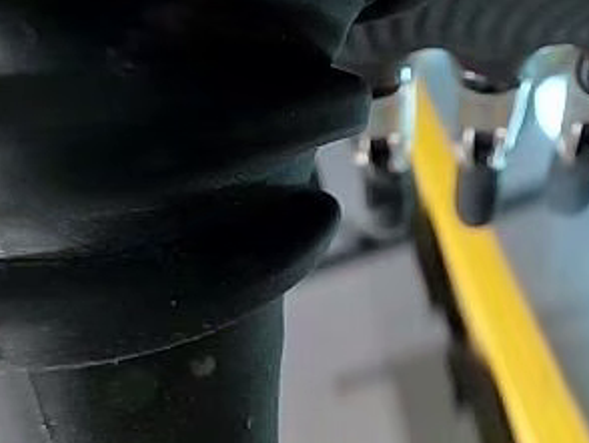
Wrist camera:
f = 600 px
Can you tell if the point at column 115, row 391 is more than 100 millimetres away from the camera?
nope
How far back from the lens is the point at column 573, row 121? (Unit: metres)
~0.152 metres
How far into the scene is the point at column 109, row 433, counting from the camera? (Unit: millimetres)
~67 millimetres
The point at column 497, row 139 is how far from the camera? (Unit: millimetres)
~171 millimetres
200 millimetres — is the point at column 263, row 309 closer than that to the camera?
yep
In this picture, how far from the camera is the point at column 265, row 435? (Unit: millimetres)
~78 millimetres
